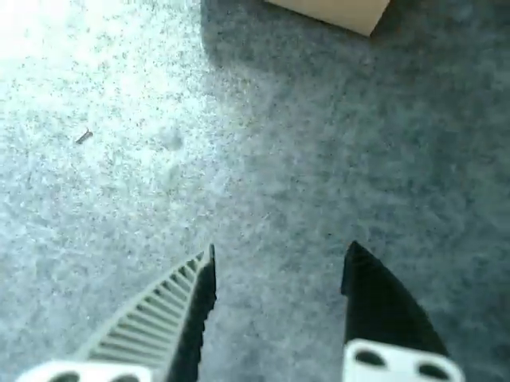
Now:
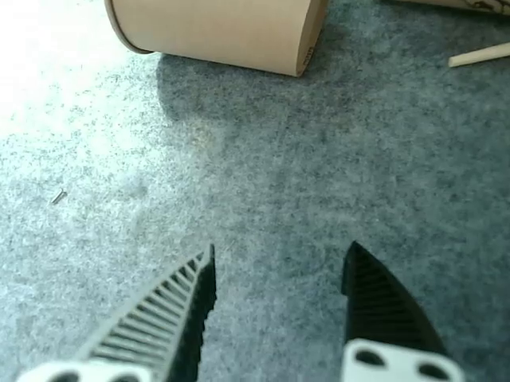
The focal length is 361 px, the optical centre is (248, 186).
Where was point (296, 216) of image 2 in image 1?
[343, 192]
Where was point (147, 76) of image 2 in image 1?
[189, 8]
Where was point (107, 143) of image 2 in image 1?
[138, 83]
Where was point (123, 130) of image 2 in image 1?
[158, 69]
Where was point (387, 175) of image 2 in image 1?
[445, 161]
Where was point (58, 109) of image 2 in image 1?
[83, 34]
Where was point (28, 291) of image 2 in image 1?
[48, 234]
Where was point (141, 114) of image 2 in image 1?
[180, 53]
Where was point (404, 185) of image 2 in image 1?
[460, 174]
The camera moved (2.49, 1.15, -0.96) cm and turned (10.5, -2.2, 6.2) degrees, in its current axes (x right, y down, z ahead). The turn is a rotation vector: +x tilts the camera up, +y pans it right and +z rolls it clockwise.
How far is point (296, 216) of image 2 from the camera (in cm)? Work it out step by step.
In image 1: (343, 192)
Lens distortion: small
Corrected for the turn = (343, 192) rotated by (-10.5, 2.2, -6.2) degrees = (364, 248)
Shift in x = 364 − 296 = 68 px
Pixels from centre = 364 − 248 = 116 px
Depth = (focal length × move right − pixels from centre × move ahead) ÷ shift = (361 × 2.49 − 116 × (-0.96)) ÷ 68 = (898.89 − (-111.36)) ÷ 68 = 1010.25 ÷ 68 = 14.9 cm
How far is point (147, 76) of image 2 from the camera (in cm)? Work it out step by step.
In image 1: (189, 8)
Lens distortion: small
Corrected for the turn = (189, 8) rotated by (-10.5, 2.2, -6.2) degrees = (193, 91)
Shift in x = 193 − 147 = 46 px
Pixels from centre = 193 − 248 = -55 px
Depth = (focal length × move right − pixels from centre × move ahead) ÷ shift = (361 × 2.49 − (-55) × (-0.96)) ÷ 46 = (898.89 − 52.8) ÷ 46 = 846.09 ÷ 46 = 18.4 cm
